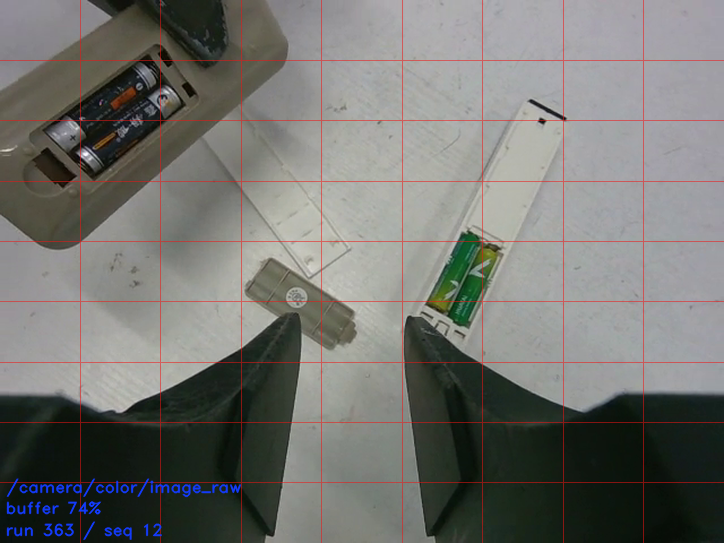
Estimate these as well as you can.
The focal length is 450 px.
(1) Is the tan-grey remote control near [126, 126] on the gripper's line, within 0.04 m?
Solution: no
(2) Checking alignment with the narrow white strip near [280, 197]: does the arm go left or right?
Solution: Left, that's it.
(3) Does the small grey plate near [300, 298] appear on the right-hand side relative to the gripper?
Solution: no
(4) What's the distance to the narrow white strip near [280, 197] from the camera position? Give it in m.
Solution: It's about 0.248 m away.
